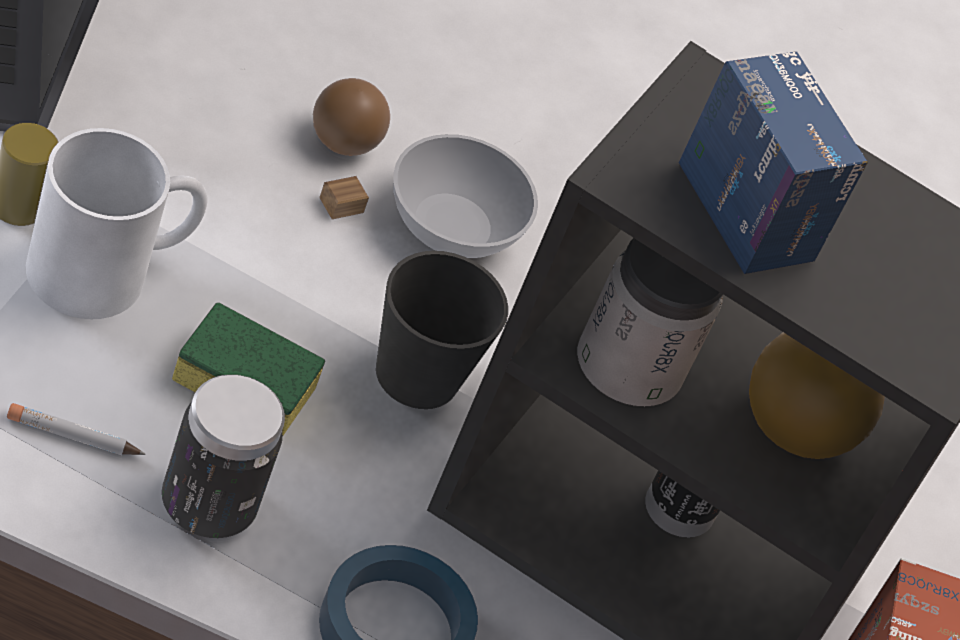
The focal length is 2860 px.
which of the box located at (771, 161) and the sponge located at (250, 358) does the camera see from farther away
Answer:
the sponge
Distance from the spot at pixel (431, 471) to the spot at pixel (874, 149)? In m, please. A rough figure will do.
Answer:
0.5 metres
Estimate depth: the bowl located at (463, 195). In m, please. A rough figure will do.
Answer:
2.1 metres
